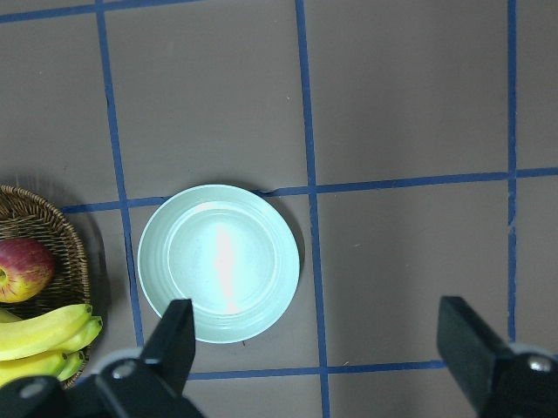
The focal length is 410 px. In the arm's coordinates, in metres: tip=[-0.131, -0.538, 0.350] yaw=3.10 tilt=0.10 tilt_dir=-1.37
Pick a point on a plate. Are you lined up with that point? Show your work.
Plate: pixel (218, 260)
Where the gripper would land: (309, 209)
Gap right in the image ≈ -0.115 m
Gap up in the image ≈ -0.064 m
Image right, in the arm's axes = (cos(yaw), sin(yaw)) = (cos(3.10), sin(3.10)) = (-0.999, 0.042)
Image up, in the arm's axes = (-sin(yaw), cos(yaw)) = (-0.042, -0.999)
Move = gap right × image right + gap up × image up = -0.115 × (-0.999, 0.042) + (-0.064) × (-0.042, -0.999) = (0.118, 0.059) m
Goal = tip + move = (-0.131, -0.538) + (0.118, 0.059) = (-0.013, -0.479) m
Length of the move = √(0.118² + 0.059²) = 0.132 m
Lined up (within 0.02 m)? 0.132 ≥ 0.02, so no
